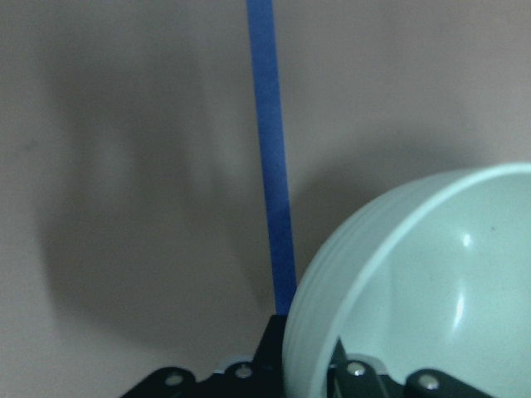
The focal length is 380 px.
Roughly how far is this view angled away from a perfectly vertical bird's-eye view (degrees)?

17

